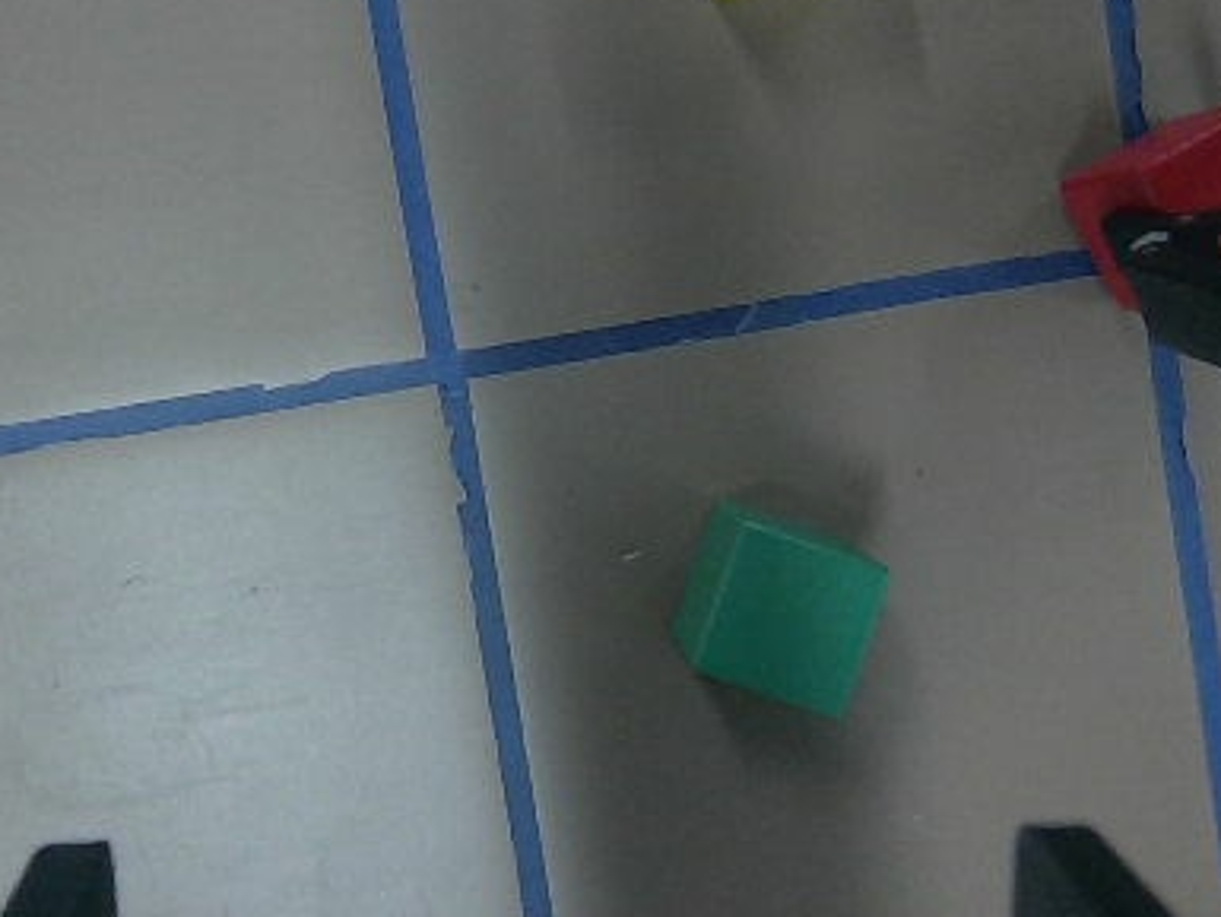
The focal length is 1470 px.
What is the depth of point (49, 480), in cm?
50.4
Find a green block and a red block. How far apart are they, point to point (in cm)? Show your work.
Green block: at (781, 610), depth ≈ 45.0 cm
Red block: at (1209, 160), depth ≈ 44.4 cm
Difference in the image plane ≈ 18.7 cm
Depth difference = 45.0 - 44.4 = 0.6 cm
Distance = sqrt(difference in the image plane^2 + depth difference^2) = sqrt(18.7^2 + 0.6^2) = 18.7 cm
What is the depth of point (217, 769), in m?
0.508
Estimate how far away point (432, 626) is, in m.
0.504
